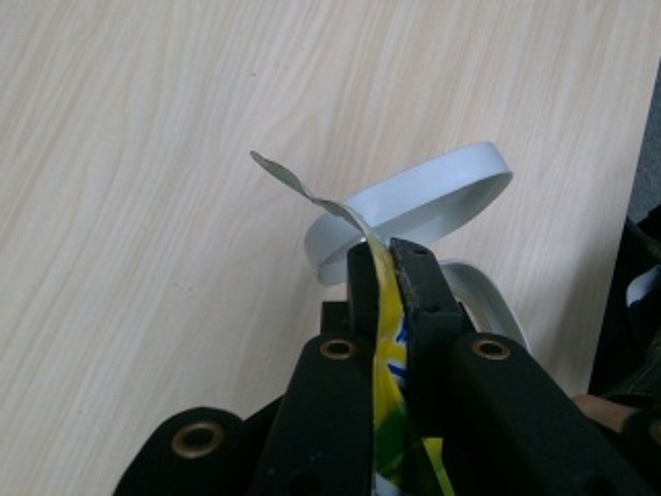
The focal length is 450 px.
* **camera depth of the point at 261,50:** 13.2 inches.
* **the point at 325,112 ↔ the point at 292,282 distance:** 4.9 inches.
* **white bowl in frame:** Yes.
